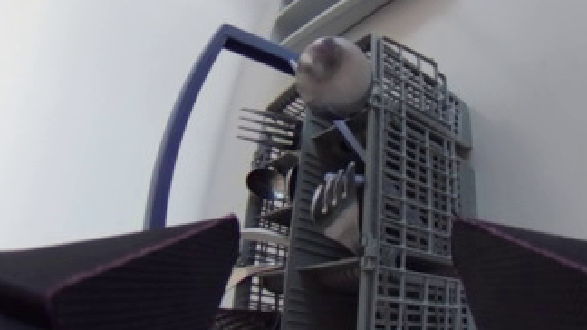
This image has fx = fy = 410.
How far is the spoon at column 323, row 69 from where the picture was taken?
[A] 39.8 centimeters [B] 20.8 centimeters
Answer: B
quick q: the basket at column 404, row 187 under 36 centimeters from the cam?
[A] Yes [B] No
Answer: A
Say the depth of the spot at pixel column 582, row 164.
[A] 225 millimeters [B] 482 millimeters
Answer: A
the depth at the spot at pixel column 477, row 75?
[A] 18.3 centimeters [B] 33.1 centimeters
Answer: B
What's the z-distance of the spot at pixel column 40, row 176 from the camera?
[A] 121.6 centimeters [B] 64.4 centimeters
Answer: B
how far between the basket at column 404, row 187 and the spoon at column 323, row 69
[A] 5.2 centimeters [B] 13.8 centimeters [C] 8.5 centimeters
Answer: C
